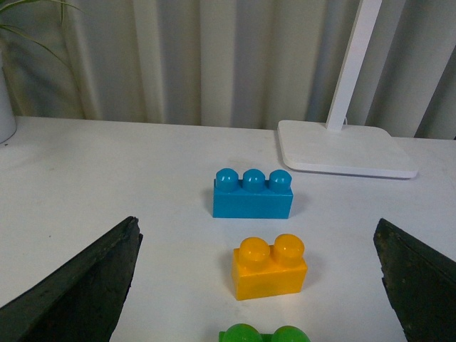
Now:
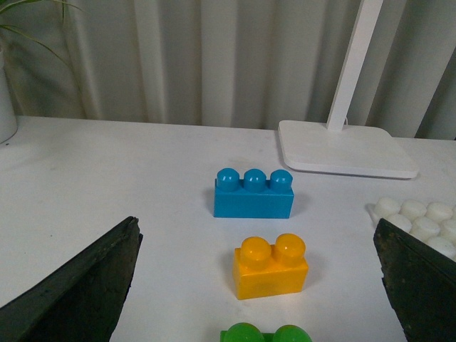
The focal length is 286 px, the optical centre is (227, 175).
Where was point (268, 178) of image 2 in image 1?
[267, 178]
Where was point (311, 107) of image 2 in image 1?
[310, 107]
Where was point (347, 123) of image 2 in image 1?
[346, 123]
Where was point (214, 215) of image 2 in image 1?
[213, 215]
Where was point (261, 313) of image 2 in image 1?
[260, 314]
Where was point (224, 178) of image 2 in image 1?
[223, 178]
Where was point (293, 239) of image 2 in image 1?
[292, 240]
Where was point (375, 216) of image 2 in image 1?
[375, 216]
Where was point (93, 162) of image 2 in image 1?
[92, 162]
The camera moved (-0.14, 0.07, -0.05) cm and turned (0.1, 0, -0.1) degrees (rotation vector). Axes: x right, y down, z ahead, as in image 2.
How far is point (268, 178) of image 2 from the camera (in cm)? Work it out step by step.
Match in image 1: (267, 178)
Lens distortion: small
Corrected for the turn = (267, 178) rotated by (-0.1, 0, 0.1) degrees = (267, 179)
Shift in x = 267 - 268 = -1 px, too small to triangulate
Depth by eye ≈ 43.3 cm
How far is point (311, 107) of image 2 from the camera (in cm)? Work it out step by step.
Match in image 1: (310, 107)
Lens distortion: small
Corrected for the turn = (310, 107) rotated by (-0.1, 0, 0.1) degrees = (310, 108)
Shift in x = 310 - 311 = -1 px, too small to triangulate
Depth by eye ≈ 61.9 cm
